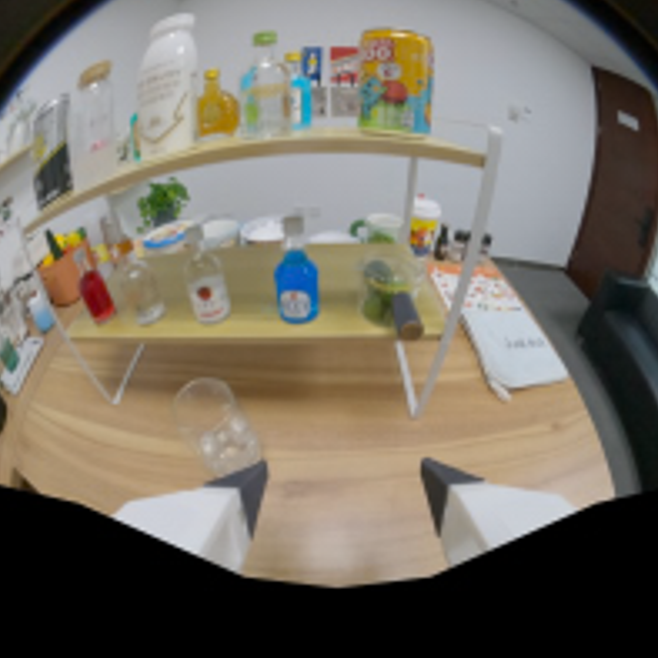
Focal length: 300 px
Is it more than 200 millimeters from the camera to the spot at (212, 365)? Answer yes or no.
yes
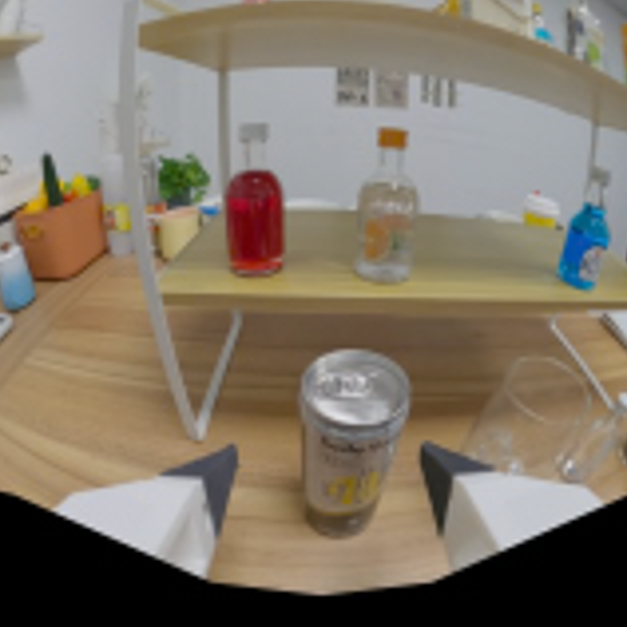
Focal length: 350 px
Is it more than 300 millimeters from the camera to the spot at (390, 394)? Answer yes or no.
no
